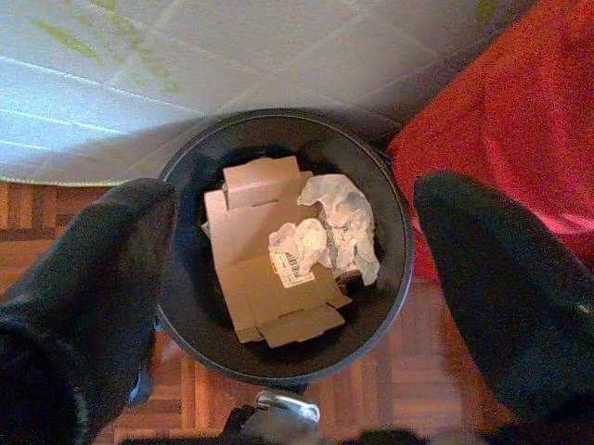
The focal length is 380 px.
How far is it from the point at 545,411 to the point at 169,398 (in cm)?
71.7

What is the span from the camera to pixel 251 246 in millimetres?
541

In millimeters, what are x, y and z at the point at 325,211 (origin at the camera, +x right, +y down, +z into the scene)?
(41, -8, 508)

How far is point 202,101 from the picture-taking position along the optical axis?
1.305 ft

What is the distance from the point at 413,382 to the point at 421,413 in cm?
5.0

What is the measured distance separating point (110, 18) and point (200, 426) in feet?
2.105

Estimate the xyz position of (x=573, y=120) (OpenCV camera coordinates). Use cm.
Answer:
(11.7, -4.0, 15.6)

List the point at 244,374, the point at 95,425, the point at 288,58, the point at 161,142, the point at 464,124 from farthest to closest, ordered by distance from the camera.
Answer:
the point at 161,142 → the point at 244,374 → the point at 288,58 → the point at 464,124 → the point at 95,425

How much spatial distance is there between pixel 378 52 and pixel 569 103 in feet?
0.658

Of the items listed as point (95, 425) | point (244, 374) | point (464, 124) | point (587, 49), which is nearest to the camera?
point (95, 425)

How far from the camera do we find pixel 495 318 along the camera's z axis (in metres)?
0.071

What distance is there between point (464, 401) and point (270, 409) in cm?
42.4

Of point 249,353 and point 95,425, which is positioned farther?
point 249,353

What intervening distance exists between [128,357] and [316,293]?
45.7 cm

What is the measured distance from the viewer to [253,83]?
367 mm

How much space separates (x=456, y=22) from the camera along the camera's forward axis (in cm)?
28.9

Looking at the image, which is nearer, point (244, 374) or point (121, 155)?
point (244, 374)

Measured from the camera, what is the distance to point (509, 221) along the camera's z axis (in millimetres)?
69

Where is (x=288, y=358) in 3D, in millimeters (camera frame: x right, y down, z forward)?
(-8, 158, 420)

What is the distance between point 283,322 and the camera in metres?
0.487

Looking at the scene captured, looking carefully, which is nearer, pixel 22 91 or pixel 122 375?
pixel 122 375

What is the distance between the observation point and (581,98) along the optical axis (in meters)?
0.149

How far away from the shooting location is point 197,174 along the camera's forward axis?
469 mm
